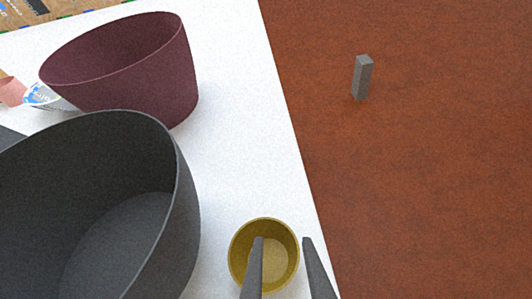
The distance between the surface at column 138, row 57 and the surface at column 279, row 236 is 0.353 m.
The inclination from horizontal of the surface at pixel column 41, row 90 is 60°.
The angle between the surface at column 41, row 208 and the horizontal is 74°.
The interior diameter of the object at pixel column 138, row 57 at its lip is 0.169 m.
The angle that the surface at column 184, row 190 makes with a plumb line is 4°.
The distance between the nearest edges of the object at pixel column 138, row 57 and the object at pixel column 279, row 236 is 0.179 m.
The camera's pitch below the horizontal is 50°.
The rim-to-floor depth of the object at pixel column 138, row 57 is 0.100 m.
